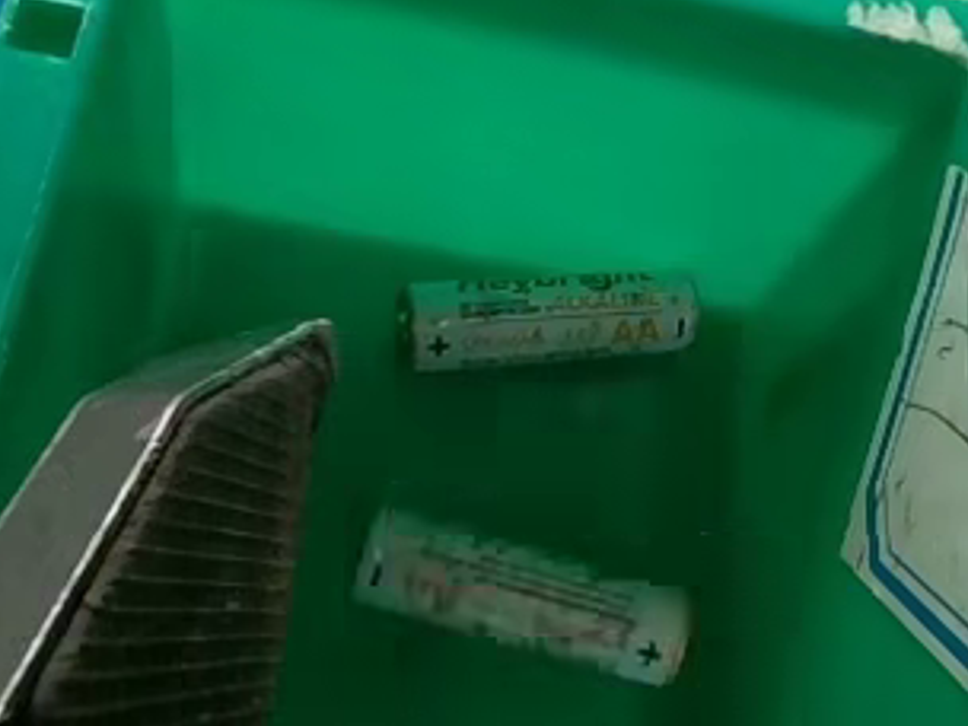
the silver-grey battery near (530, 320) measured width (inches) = 0.5
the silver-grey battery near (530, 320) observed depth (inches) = 7.8
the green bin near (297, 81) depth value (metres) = 0.168
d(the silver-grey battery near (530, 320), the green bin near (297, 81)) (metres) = 0.054
